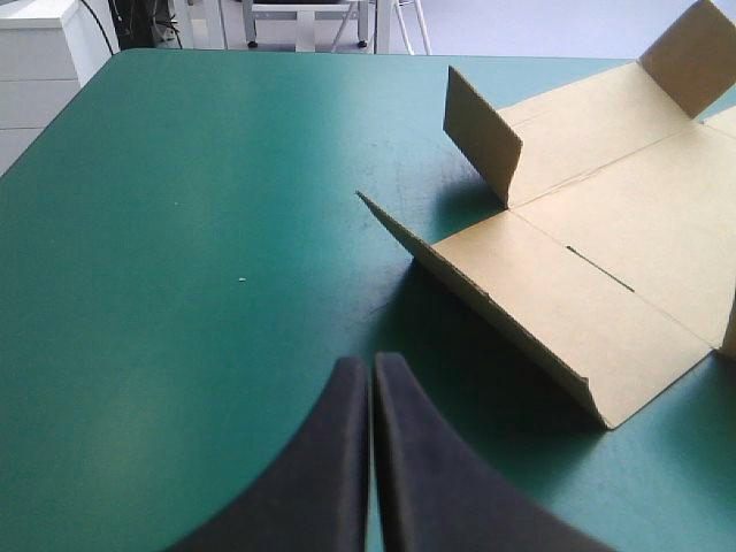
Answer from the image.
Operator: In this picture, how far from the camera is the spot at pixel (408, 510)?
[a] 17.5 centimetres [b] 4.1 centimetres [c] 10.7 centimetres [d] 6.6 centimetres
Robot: [d] 6.6 centimetres
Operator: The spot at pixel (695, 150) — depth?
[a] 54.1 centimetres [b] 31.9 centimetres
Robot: [a] 54.1 centimetres
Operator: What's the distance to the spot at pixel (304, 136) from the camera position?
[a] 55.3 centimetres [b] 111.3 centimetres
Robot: [a] 55.3 centimetres
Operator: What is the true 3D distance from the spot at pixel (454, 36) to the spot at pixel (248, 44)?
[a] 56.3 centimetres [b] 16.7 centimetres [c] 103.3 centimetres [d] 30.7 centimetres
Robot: [c] 103.3 centimetres
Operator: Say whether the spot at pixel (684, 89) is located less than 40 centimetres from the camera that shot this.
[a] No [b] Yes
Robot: [a] No
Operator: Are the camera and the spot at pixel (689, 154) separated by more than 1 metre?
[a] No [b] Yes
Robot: [a] No
